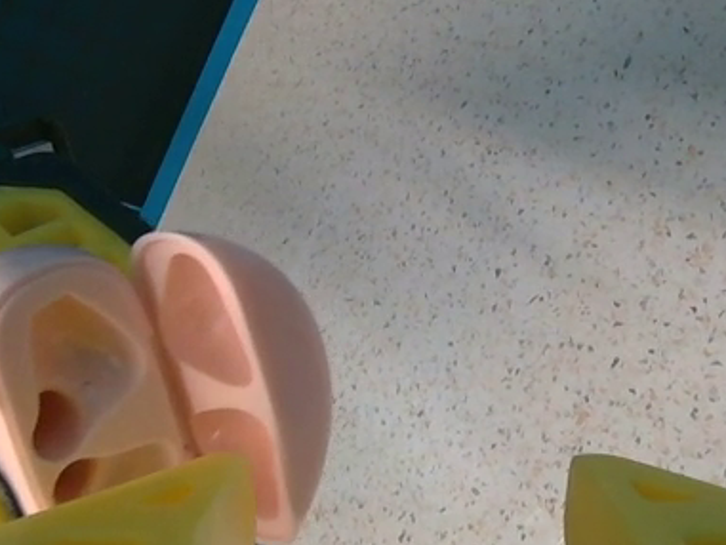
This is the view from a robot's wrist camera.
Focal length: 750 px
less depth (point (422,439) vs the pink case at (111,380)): pink case at (111,380)
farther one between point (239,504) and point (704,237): point (704,237)
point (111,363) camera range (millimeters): 101
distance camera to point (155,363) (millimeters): 103
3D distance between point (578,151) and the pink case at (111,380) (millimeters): 254
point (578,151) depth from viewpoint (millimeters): 312
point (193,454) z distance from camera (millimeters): 105
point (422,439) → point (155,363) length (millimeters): 254
